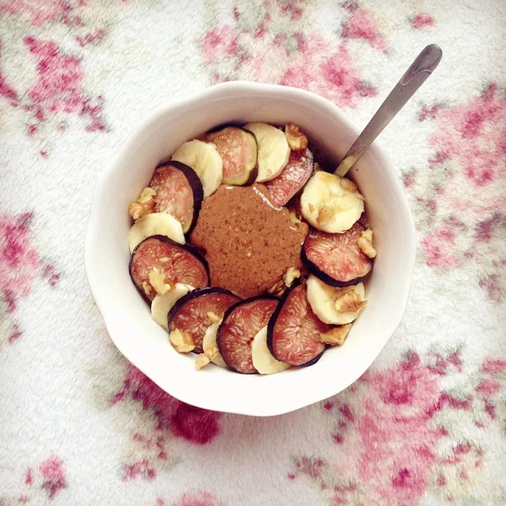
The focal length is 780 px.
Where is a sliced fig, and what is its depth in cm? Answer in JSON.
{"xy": [295, 330], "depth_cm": 38.9}
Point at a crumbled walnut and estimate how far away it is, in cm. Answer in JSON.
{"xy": [336, 334], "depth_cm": 38.9}
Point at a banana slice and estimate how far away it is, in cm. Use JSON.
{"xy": [331, 202], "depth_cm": 39.1}
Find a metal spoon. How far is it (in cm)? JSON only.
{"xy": [393, 104], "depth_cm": 34.8}
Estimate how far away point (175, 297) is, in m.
0.389
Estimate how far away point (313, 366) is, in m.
0.391
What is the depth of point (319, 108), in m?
0.376
